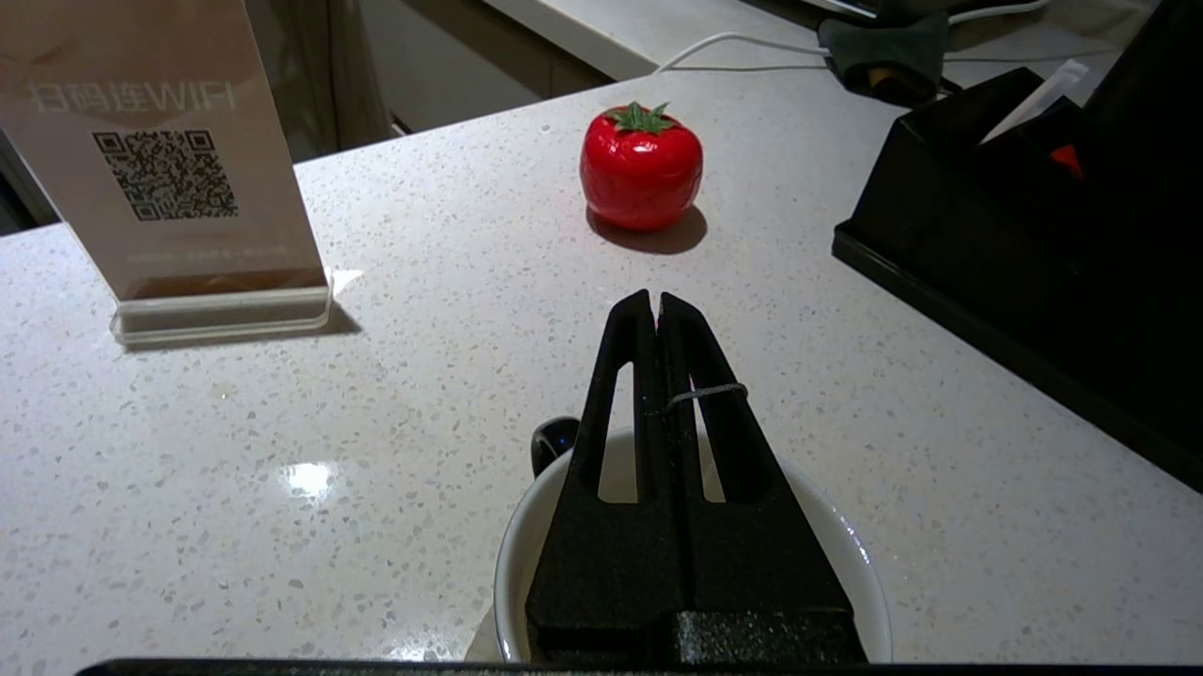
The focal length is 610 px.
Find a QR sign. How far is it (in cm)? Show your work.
Position in the image: (170, 160)
Edges: (49, 199), (281, 127)
Size in pixels = √((281 - 49)² + (199 - 127)²) = 243 px
Physical size ≈ 10.5 cm
Depth = focal length · physical size / size in pixels = 610 · 10.5 / 243 = 26.4 cm
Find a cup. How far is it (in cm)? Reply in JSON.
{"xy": [512, 554], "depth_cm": 14.2}
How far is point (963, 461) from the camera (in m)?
0.29
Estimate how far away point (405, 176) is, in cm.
41.5
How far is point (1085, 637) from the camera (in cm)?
24.0
